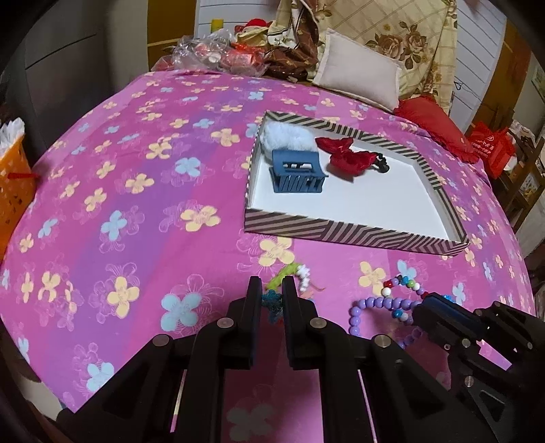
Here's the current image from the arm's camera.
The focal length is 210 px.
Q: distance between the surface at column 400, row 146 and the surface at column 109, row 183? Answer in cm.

About 51.3 cm.

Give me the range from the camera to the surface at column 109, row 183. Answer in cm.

About 22.9 cm.

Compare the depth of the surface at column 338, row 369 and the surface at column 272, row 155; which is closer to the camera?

The surface at column 338, row 369.

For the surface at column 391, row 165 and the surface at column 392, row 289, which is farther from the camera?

The surface at column 391, row 165.

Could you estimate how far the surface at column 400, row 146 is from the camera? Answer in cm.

About 34.1 cm.

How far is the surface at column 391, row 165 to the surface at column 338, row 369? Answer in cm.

About 39.5 cm.

